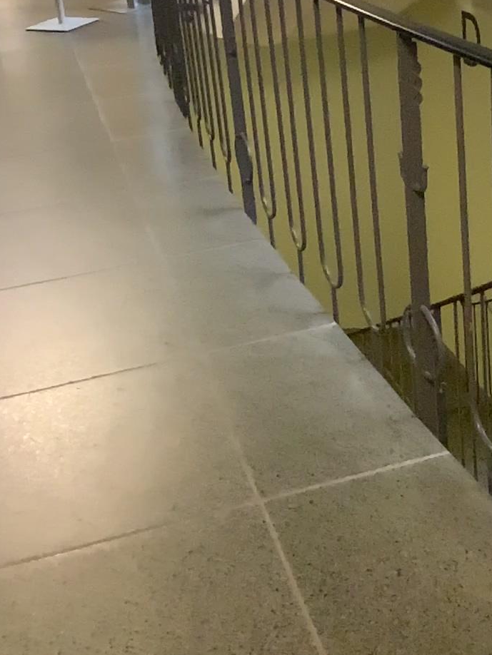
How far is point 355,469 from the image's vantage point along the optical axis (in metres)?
2.45

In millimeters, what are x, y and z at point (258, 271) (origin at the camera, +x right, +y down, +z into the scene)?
(38, -164, 3374)

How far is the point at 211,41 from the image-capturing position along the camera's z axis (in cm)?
387

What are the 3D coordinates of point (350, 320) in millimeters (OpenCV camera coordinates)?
(265, -19, 2911)

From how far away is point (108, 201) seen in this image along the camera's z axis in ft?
13.4

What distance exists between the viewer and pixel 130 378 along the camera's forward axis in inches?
115

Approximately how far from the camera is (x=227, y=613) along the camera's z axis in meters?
2.11

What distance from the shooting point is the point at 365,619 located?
2.05 m

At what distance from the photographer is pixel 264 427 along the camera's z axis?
2650 millimetres

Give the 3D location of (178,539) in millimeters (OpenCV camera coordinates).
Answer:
(-128, 408, 2319)

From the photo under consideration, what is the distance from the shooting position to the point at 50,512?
244 cm

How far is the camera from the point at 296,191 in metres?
3.20
